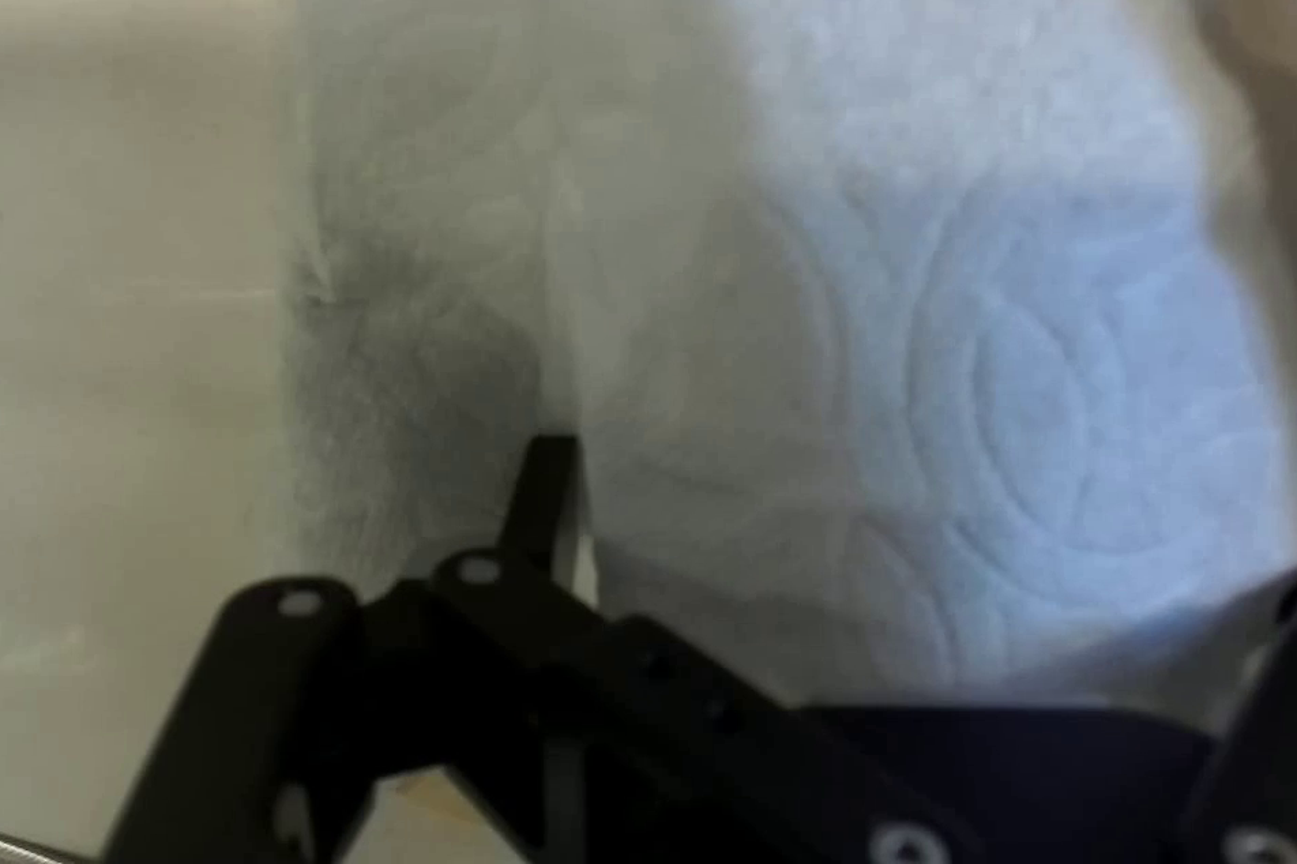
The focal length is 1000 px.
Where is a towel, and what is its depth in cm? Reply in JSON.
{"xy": [1003, 333], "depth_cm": 12.7}
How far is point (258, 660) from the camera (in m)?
0.099
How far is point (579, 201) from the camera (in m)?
0.138
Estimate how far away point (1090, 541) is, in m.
0.127
